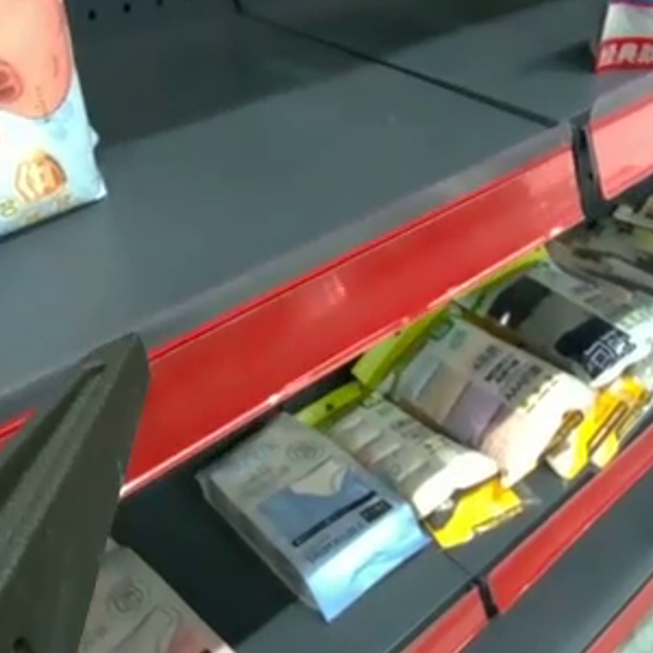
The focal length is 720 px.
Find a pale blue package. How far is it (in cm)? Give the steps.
Pixel: (318, 514)
Endpoints: (263, 556), (360, 465)
Size in pixels = sqrt((360 - 263)^2 + (556 - 465)^2) = 133 px
True size ≈ 12.6 cm
Depth = focal length * true size / size in pixels = 720 * 12.6 / 133 = 68.2 cm
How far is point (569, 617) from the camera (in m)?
1.038
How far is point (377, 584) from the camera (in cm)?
65.1
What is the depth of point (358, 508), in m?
0.659
